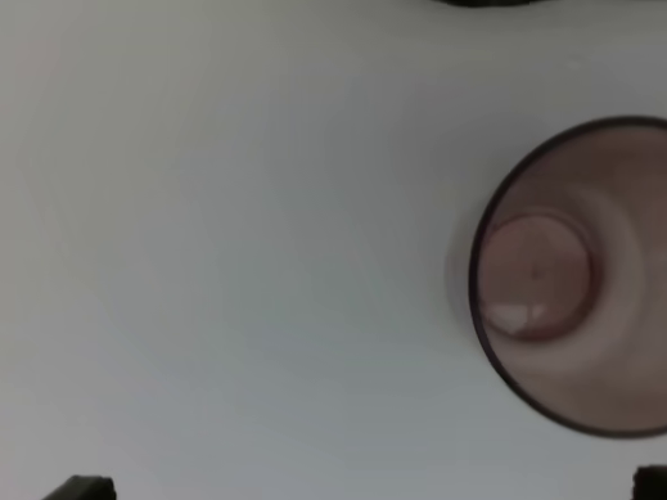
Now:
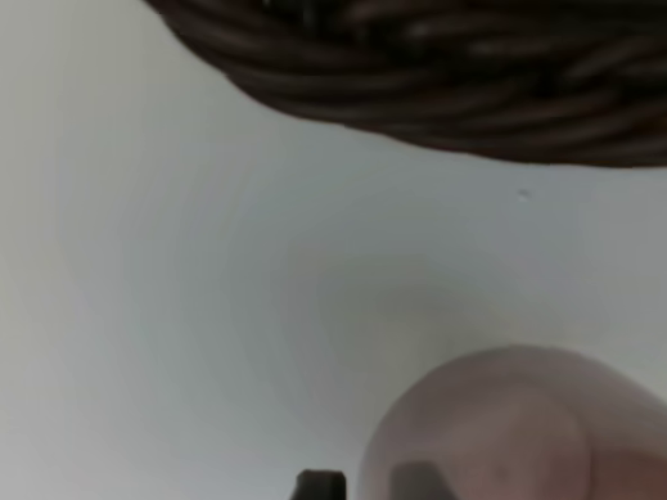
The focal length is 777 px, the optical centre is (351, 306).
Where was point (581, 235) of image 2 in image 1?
[614, 80]
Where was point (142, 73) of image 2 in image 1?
[290, 16]
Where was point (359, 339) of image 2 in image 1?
[459, 180]
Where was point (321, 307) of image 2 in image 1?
[430, 160]
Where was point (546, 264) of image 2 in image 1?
[591, 105]
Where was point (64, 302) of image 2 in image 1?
[259, 180]
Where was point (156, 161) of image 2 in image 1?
[306, 75]
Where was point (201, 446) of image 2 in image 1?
[360, 268]
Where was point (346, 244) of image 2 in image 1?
[442, 113]
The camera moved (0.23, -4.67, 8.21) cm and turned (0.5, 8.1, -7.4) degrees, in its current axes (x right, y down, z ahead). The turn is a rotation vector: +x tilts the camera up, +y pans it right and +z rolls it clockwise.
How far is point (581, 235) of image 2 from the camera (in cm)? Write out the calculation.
Match in image 1: (614, 80)
Lens distortion: small
With the camera's turn undone = (614, 80) rotated by (-0.5, -8.1, 7.4) degrees = (521, 123)
Shift in y = 123 - 235 = -112 px
Pixels from centre = 123 - 306 = -183 px
Depth = (focal length · move down - pixels from centre · move ahead) / shift = (777 · (-4.67) - (-183) · 8.21) / (-112) = (-3628.59 - (-1502.43)) / (-112) = -2126.16 / (-112) = 19.0 cm
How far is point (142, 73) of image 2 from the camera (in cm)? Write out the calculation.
Match in image 1: (290, 16)
Lens distortion: small
With the camera's turn undone = (290, 16) rotated by (-0.5, -8.1, 7.4) degrees = (217, 6)
Shift in x = 217 - 142 = 75 px
Pixels from centre = 217 - 351 = -134 px
Depth = (focal length · move right - pixels from centre · move ahead) / shift = (777 · 0.23 - (-134) · 8.21) / 75 = (178.71 - (-1100.14)) / 75 = 1278.85 / 75 = 17.1 cm
